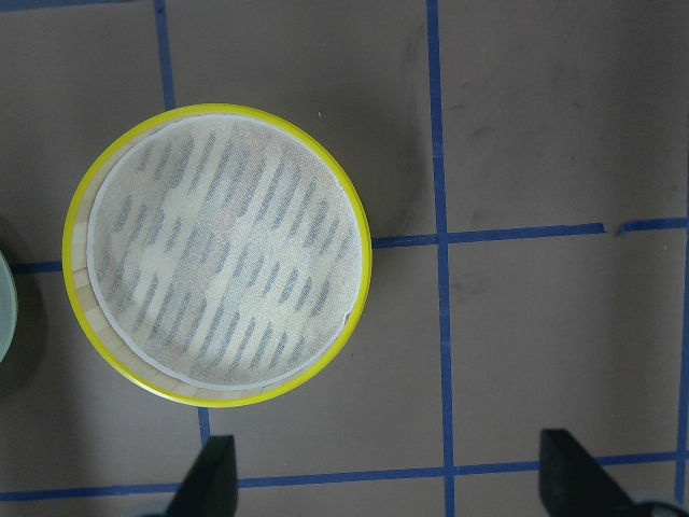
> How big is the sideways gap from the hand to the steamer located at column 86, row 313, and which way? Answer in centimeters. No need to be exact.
Laterally, the steamer located at column 86, row 313 lies away from the gripper tips by 21cm to the left.
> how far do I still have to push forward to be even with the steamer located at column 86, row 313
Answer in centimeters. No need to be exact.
The approach depth from the fingertips to the steamer located at column 86, row 313 is about 22cm.
